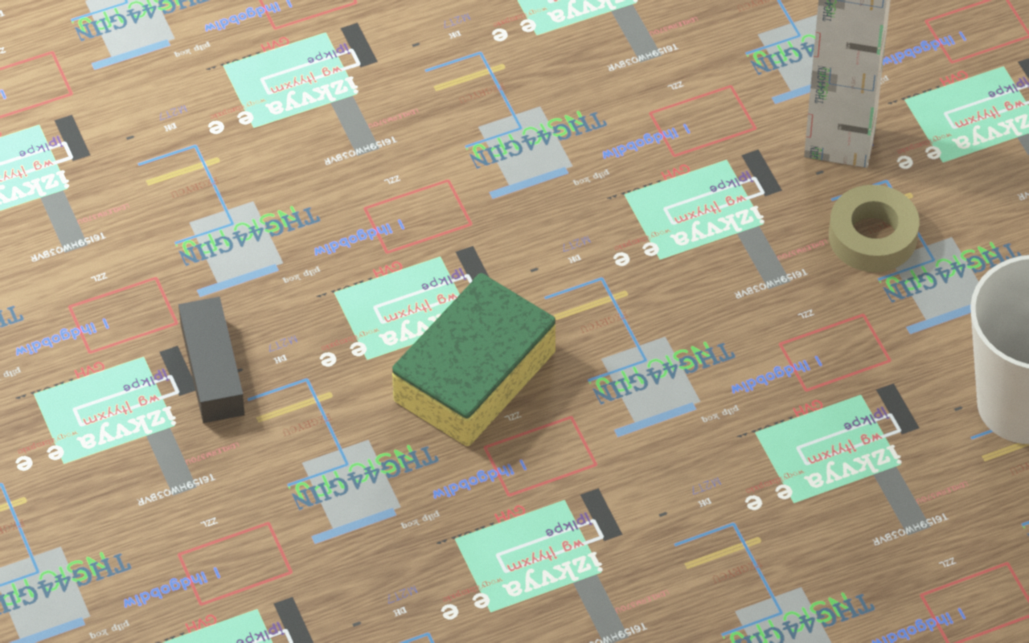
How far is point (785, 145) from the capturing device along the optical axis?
282.6 centimetres

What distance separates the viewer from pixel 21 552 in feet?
8.64

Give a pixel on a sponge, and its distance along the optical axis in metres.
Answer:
(473, 359), 2.674 metres

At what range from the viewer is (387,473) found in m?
2.67

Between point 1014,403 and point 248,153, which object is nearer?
point 1014,403

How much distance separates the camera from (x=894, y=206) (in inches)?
109.09

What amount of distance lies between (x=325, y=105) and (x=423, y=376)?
0.27 meters

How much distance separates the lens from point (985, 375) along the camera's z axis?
2.64 meters

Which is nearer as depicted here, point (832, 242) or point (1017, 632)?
point (1017, 632)

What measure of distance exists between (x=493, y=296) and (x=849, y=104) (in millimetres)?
279

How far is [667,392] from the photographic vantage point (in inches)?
106.52

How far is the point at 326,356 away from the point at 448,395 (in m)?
0.11

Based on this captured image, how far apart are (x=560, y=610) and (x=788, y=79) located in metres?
0.46

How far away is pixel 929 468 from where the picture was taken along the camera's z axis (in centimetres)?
267.0

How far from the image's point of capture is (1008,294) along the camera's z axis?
2659mm

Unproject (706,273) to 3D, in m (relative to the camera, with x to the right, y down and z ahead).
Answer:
(0.129, -0.032, 2.762)

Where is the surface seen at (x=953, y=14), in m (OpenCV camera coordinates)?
(0.310, -0.217, 2.894)
